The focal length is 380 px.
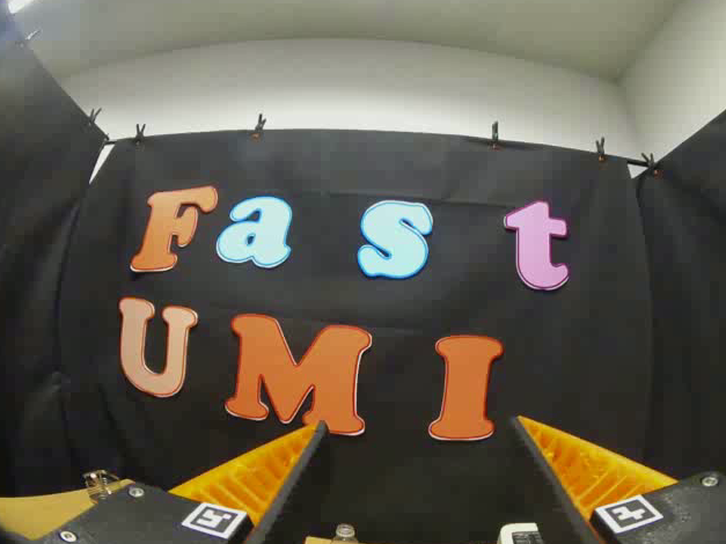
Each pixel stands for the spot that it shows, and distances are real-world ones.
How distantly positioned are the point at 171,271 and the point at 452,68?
217.3 cm

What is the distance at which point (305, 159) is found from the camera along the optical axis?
43.96 inches

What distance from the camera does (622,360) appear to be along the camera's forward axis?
81.0 centimetres

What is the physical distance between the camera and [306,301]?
3.094 feet

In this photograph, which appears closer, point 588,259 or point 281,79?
point 588,259

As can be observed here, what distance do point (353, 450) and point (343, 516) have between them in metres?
0.23

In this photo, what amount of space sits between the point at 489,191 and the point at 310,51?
1962 mm

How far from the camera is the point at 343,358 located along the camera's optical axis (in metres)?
0.89

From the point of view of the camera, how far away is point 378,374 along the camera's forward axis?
0.87 meters

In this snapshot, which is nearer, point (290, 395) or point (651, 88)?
point (290, 395)

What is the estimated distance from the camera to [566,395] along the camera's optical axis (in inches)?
32.09

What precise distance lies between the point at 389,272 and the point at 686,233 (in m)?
0.88

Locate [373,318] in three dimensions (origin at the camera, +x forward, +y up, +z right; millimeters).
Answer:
(915, -132, 24)

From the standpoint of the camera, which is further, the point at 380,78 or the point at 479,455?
the point at 380,78

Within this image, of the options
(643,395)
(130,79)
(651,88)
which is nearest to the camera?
(643,395)

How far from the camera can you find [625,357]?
2.659ft

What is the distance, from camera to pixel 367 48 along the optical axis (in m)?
2.13

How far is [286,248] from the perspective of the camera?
1.00 meters

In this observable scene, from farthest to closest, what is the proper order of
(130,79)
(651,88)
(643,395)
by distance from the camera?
(130,79) > (651,88) > (643,395)

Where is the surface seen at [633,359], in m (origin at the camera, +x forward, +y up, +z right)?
(0.803, -0.287, 0.739)

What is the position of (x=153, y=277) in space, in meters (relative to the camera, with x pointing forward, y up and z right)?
(1.009, -0.022, -0.645)

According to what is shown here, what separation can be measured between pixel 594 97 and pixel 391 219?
2.21m

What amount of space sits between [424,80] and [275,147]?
1429mm
